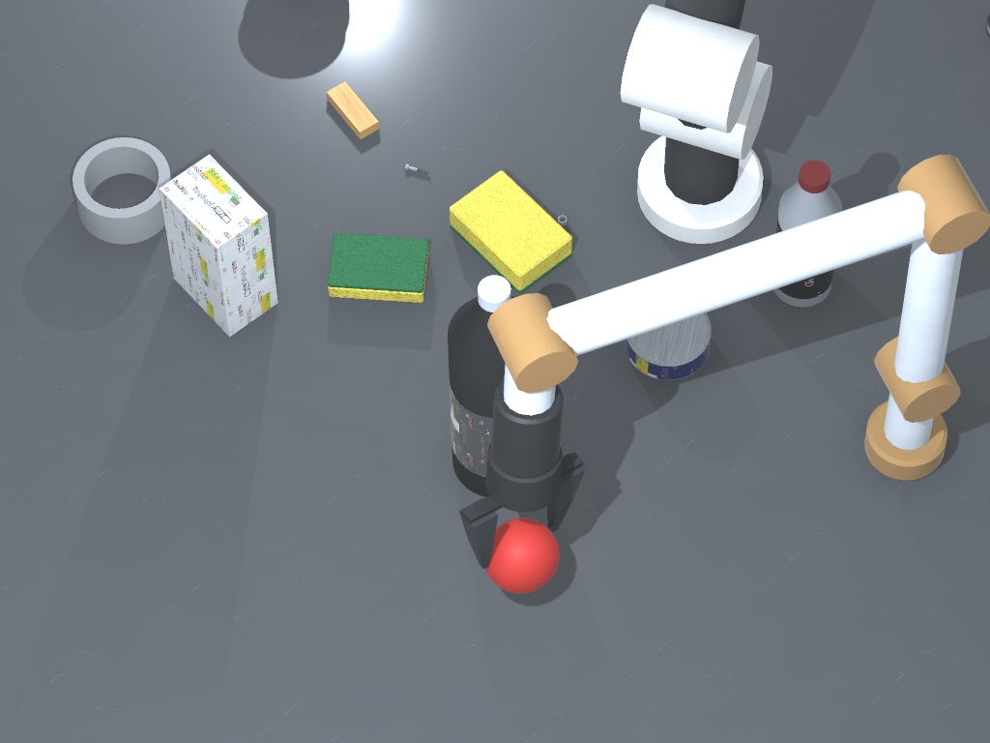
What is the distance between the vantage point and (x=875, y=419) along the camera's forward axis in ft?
11.173

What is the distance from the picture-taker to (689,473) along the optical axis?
341.7 centimetres

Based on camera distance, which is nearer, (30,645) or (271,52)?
(30,645)

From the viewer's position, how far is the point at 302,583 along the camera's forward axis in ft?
11.017

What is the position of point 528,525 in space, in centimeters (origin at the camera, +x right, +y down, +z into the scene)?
(3.1, 14.4, 326.1)

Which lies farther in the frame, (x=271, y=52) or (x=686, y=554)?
(x=271, y=52)

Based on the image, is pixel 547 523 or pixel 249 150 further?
pixel 249 150

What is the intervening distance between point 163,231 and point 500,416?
598 mm

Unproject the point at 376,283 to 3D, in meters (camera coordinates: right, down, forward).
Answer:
(-0.119, -0.088, 3.503)

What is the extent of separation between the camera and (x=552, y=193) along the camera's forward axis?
11.770 ft

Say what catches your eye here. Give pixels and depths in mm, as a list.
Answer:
- sponge (510, 231): 3522 mm

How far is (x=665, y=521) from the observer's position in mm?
3389

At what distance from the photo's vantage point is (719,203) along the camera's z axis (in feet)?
11.605

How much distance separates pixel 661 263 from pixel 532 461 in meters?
0.465

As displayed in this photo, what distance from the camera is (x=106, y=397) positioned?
346.8 centimetres

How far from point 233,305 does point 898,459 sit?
2.202ft

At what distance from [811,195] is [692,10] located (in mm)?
223

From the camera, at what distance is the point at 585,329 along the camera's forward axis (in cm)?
304.4
